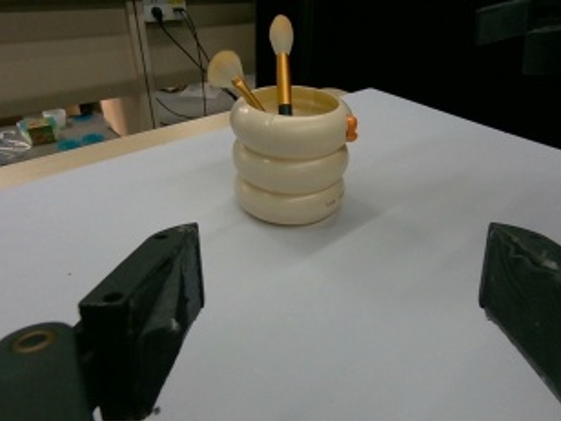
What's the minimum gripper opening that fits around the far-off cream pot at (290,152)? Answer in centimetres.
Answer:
9.5
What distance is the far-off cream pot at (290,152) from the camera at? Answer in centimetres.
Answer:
30.2
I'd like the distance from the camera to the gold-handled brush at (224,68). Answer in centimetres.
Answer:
30.3
